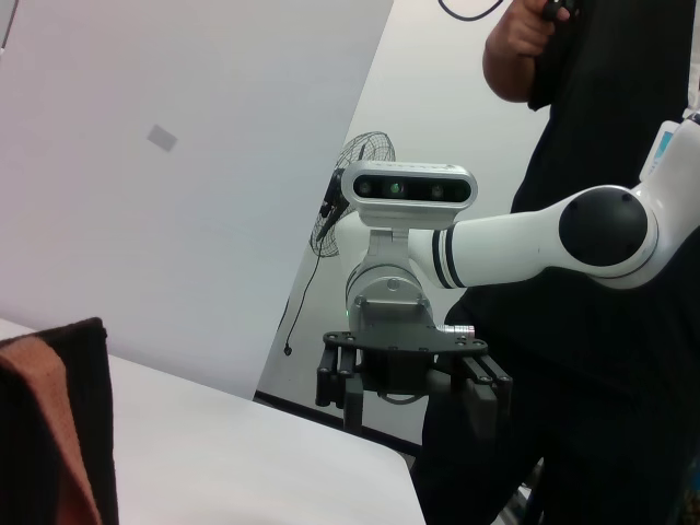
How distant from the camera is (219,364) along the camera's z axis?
0.825m

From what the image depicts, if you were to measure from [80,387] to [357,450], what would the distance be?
21.44 inches

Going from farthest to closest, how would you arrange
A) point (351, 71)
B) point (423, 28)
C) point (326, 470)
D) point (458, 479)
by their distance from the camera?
1. point (423, 28)
2. point (458, 479)
3. point (351, 71)
4. point (326, 470)

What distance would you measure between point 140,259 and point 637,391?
0.621 metres

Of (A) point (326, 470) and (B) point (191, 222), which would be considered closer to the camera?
(A) point (326, 470)

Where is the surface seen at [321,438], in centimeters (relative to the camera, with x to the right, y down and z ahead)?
(-2.5, 19.8, 76.2)

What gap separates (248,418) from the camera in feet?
2.445

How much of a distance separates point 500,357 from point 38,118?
0.656 metres

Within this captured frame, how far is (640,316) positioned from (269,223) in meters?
0.460

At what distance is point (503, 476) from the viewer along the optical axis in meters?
0.929

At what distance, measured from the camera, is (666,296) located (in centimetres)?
79.6

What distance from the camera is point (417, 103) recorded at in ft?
9.061

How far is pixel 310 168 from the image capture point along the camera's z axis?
2.613 feet

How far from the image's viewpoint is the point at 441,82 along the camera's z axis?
9.035 feet

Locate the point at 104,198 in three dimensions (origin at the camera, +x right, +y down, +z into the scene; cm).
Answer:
(-27.9, -7.8, 78.5)

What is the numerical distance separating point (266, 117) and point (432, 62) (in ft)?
6.934

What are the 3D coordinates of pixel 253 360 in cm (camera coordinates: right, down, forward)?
(-11.1, 11.8, 82.8)

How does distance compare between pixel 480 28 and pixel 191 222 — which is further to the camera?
pixel 480 28

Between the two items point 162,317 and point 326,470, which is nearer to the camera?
point 326,470

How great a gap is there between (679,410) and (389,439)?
2.388 m

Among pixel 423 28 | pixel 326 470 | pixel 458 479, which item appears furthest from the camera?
pixel 423 28

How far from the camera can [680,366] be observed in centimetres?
80.0

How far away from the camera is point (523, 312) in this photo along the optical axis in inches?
35.13
